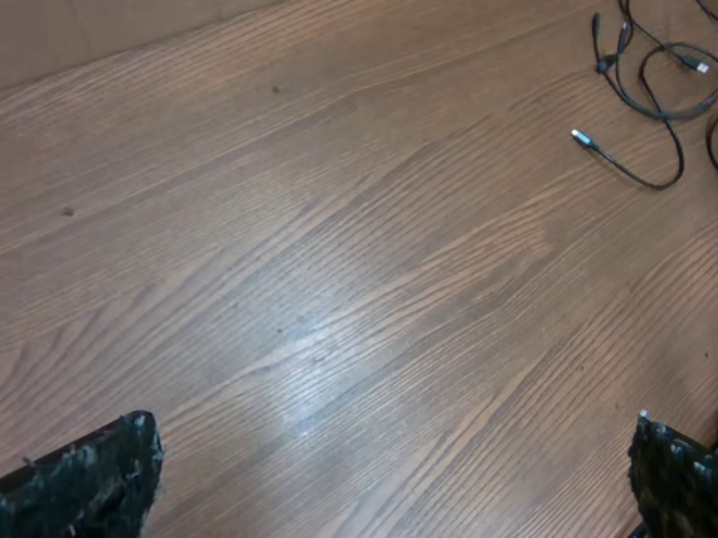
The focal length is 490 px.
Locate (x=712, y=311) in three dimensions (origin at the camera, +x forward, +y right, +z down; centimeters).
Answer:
(58.8, 46.0, 5.6)

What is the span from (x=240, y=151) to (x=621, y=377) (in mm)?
507

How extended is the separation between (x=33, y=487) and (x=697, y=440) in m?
0.66

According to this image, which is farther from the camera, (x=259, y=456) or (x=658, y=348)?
(x=658, y=348)

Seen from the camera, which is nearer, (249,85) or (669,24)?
(249,85)

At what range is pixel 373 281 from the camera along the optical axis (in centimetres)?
52.9

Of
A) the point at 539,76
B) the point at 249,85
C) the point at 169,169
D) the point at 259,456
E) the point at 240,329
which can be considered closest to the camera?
the point at 259,456

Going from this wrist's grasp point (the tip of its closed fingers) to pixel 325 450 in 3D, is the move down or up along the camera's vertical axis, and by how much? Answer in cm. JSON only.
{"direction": "down", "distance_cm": 14.0}

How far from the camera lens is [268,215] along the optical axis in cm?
53.3

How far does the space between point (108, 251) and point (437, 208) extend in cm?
34.8

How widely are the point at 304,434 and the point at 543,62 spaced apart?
0.59 m

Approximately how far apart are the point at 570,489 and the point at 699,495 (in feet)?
1.63

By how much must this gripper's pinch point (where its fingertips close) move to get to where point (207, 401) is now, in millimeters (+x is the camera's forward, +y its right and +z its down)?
(372, -148, 90)

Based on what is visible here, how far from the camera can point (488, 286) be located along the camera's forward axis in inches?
21.63

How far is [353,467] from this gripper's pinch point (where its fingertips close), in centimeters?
40.5

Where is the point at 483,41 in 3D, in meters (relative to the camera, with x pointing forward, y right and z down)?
(0.661, 0.174, -0.318)

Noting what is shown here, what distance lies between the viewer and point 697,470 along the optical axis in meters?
0.07

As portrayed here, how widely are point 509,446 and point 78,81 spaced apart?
1.968ft

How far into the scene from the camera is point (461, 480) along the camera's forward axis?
47.9cm

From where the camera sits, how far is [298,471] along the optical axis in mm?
460

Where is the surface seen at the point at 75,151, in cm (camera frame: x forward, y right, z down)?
(52.2, -28.7, -12.0)

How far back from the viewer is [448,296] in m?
0.54

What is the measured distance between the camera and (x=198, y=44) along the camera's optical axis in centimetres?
58.4

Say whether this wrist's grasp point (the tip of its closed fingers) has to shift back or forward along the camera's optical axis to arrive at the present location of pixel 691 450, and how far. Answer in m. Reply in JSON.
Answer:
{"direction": "back", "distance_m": 0.021}

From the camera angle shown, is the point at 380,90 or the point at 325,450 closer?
the point at 325,450

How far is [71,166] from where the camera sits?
516mm

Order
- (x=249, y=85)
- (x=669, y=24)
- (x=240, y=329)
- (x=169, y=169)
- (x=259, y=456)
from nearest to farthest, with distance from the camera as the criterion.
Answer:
(x=259, y=456), (x=240, y=329), (x=169, y=169), (x=249, y=85), (x=669, y=24)
